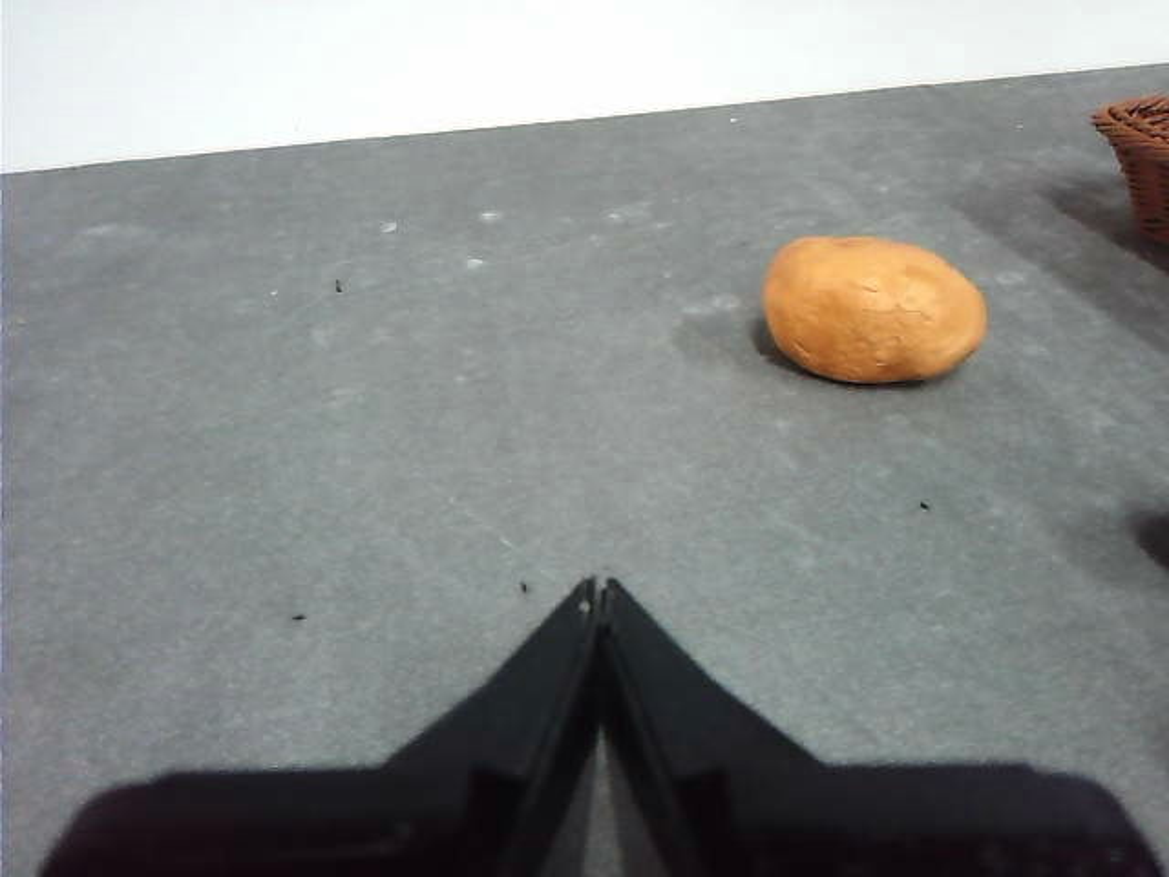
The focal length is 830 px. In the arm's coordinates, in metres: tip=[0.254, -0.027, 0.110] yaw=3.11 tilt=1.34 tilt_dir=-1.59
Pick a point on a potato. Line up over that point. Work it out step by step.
Potato: at (874, 309)
Spot straight below the gripper: below the picture
Offset right in the picture ≈ 0.110 m
Offset up in the picture ≈ 0.216 m
Picture right, in the arm's axes = (cos(yaw), sin(yaw)) = (cos(3.11), sin(3.11)) = (-1.000, 0.032)
Picture up, in the arm's axes = (-sin(yaw), cos(yaw)) = (-0.032, -1.000)
Move = offset right * picture right + offset up * picture up = 0.110 * (-1.000, 0.032) + 0.216 * (-0.032, -1.000) = (-0.117, -0.212) m
Goal = tip + move = (0.254, -0.027) + (-0.117, -0.212) = (0.137, -0.239) m
Length of the move = sqrt((-0.117)^2 + (-0.212)^2) = 0.242 m
Lined up before the move (within 0.02 m)? 0.242 >= 0.02, so no
